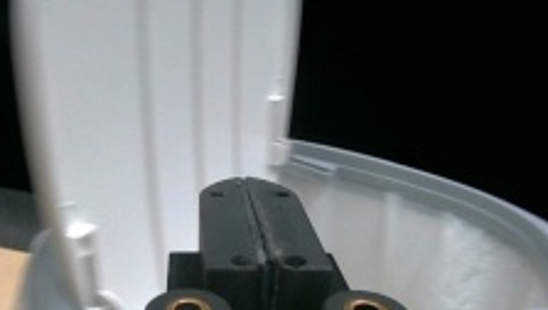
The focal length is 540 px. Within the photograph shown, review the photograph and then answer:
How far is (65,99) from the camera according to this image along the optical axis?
12.9 centimetres

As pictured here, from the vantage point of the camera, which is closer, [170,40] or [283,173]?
[170,40]

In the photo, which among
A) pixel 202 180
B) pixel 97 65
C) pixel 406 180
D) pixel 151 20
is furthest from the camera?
pixel 406 180

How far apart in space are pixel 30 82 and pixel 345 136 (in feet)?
3.99

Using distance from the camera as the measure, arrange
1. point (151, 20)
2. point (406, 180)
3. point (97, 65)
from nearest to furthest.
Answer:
point (97, 65) < point (151, 20) < point (406, 180)

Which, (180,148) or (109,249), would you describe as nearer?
(109,249)

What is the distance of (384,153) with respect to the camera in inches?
52.16

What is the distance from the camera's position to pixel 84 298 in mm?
147

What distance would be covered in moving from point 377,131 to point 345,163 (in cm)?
104.3

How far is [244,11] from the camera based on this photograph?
224 mm

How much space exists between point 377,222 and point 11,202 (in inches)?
67.86

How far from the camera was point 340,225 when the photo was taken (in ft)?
0.91

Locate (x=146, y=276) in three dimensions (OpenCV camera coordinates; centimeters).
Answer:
(-4.5, 4.3, 18.1)

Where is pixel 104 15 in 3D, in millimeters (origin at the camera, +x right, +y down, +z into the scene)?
(-46, -37, 141)

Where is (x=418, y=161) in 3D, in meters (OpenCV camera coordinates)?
(0.336, 0.017, 1.323)

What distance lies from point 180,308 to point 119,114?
96 millimetres

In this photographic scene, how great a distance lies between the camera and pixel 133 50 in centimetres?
15.7

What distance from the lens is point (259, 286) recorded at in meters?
0.08

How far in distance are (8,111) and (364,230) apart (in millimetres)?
1472

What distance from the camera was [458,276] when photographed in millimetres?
257

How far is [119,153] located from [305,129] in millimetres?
1167

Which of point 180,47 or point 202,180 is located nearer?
point 180,47

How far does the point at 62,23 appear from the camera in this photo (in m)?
0.12
